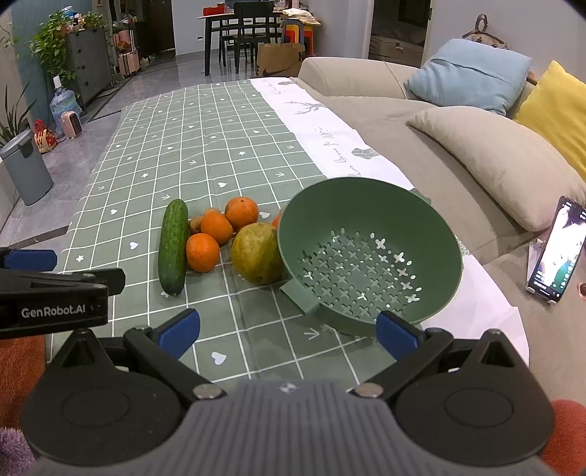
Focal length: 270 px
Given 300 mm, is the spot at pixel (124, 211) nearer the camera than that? no
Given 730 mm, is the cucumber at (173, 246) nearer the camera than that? yes
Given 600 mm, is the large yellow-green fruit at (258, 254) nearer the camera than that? yes
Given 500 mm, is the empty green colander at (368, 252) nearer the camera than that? yes
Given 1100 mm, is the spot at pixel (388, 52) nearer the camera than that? no
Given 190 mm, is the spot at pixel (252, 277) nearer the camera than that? no
